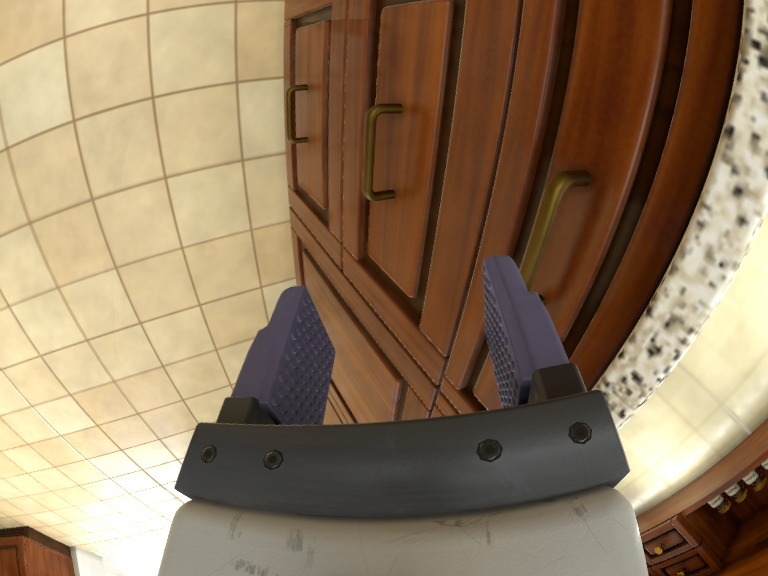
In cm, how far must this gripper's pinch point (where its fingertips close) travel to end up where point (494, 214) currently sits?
16.6

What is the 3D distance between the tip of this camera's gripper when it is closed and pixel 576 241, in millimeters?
146

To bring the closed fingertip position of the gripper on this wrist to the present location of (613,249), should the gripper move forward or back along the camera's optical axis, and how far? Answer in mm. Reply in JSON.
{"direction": "forward", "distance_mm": 56}

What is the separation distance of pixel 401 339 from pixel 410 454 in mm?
409

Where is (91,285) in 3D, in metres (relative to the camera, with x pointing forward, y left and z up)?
(0.695, 0.794, 0.007)

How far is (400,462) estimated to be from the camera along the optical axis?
2.28 inches

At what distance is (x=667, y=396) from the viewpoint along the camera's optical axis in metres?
0.61

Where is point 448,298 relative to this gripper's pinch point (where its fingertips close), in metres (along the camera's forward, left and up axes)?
(0.215, -0.059, -0.002)

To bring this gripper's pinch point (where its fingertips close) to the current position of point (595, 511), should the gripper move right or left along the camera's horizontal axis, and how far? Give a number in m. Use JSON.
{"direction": "right", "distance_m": 0.028}

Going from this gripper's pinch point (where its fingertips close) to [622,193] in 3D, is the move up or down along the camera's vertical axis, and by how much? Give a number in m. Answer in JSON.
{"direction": "up", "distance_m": 0.064}

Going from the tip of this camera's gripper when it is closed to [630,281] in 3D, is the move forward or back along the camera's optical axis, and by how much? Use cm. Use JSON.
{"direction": "forward", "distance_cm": 4.0}

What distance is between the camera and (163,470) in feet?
4.04

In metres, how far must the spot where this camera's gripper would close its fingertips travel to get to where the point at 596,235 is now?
0.15

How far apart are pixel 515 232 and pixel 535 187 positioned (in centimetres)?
4.0

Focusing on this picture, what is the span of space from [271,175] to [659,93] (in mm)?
860

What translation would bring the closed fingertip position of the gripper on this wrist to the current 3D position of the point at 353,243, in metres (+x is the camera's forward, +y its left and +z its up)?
(0.390, 0.053, 0.077)

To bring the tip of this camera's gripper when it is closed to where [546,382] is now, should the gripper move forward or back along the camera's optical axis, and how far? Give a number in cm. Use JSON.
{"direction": "back", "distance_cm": 6.2}

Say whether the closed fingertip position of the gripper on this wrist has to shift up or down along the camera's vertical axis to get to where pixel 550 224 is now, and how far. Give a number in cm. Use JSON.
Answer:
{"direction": "up", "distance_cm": 4.5}

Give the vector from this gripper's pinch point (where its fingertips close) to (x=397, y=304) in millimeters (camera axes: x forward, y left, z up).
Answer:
(323, -11, -13)

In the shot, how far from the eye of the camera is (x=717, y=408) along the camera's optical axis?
487 millimetres
